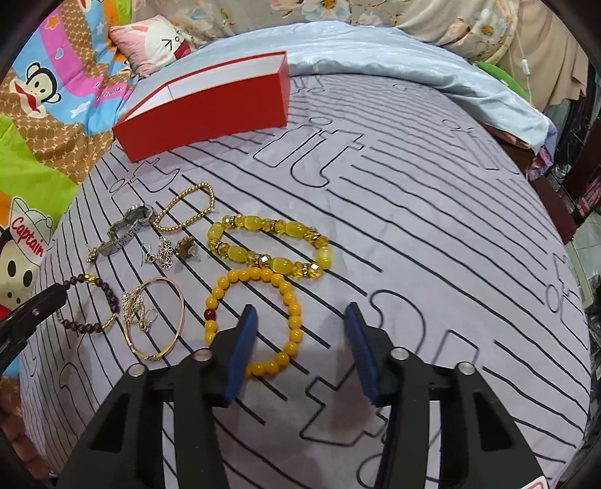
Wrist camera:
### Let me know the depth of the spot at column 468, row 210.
15.4 cm

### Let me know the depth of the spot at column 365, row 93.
27.7 cm

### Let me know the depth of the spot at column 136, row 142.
21.9 cm

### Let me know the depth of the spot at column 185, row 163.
21.7 cm

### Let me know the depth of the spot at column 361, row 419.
9.4 cm

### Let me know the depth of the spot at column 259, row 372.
10.9 cm

